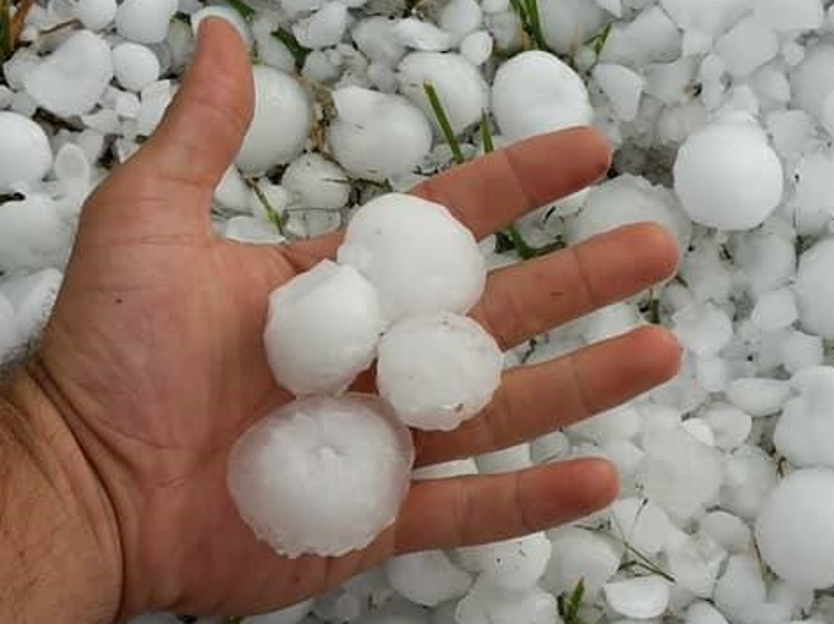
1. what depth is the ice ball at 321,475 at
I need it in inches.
It's roughly 25.8 in from the lens.
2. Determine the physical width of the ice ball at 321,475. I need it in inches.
Something like 1.9 in.
